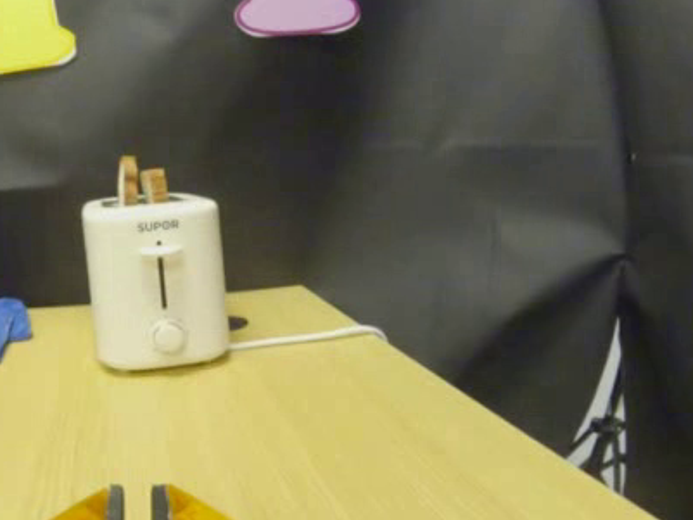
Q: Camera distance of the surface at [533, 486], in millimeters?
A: Roughly 305 mm.
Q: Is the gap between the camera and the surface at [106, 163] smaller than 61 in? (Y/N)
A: Y.
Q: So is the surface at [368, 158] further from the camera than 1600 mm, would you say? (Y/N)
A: N.
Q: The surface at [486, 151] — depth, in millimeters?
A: Roughly 774 mm.
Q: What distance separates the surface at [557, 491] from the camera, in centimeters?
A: Roughly 29.7 cm.
